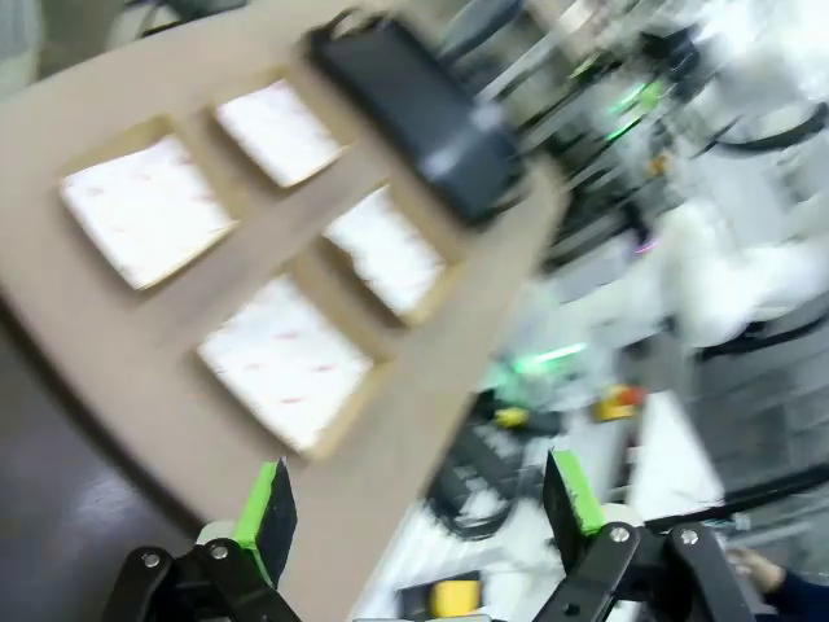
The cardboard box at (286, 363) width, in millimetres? 146 mm
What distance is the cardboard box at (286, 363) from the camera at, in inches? 16.4 in
